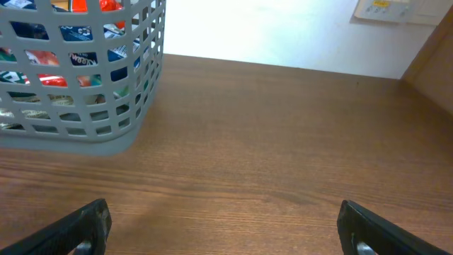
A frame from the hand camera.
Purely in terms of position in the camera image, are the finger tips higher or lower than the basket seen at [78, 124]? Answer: Lower.
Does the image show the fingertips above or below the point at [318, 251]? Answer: Above.
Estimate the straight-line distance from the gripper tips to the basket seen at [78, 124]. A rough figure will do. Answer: Roughly 23 centimetres.
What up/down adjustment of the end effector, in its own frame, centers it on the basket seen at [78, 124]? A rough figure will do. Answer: Down by 3 centimetres.
